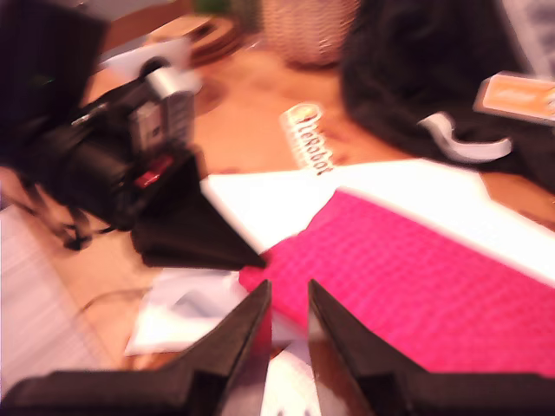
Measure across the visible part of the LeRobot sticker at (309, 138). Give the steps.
Real size ≈ 4.3 cm
Endpoints: (290, 146), (322, 134)
Apparent size = sqrt((322 - 290)^2 + (146 - 134)^2) = 34 px
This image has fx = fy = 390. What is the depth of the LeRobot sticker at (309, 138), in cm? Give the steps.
Distance = focal length * real size / apparent size = 390 * 4.3 / 34 = 49.3 cm
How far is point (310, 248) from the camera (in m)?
0.283
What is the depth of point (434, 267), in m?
0.267
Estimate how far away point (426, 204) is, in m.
0.364
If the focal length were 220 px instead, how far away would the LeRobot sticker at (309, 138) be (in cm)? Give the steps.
Distance = focal length * real size / apparent size = 220 * 4.3 / 34 = 27.8 cm
